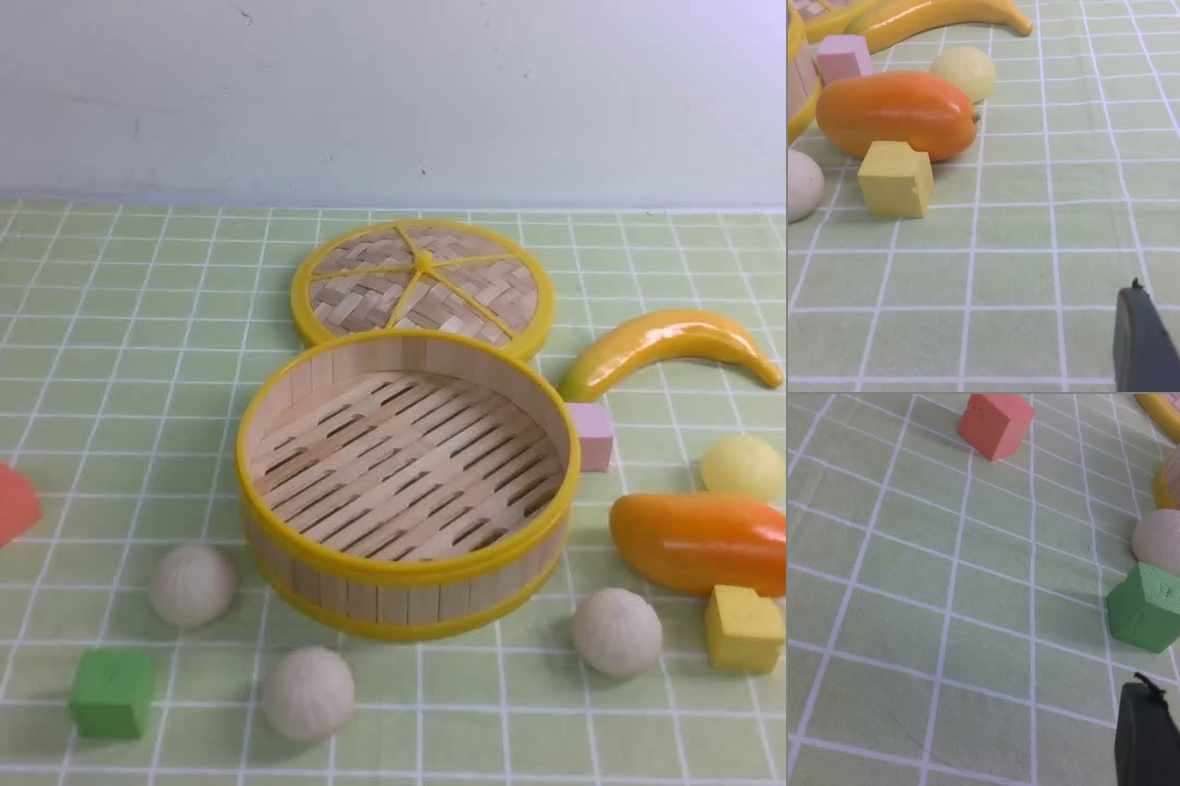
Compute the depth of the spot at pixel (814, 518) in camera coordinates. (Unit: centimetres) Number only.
25.0
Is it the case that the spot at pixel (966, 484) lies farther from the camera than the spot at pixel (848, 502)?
Yep
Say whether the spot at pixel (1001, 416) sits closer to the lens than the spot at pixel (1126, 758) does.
Nope
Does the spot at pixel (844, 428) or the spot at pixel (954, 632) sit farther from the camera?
spot at pixel (844, 428)
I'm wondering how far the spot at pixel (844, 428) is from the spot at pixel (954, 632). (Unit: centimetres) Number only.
15.4
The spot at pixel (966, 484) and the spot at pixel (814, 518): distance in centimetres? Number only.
10.7
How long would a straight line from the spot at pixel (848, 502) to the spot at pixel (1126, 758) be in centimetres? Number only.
21.3
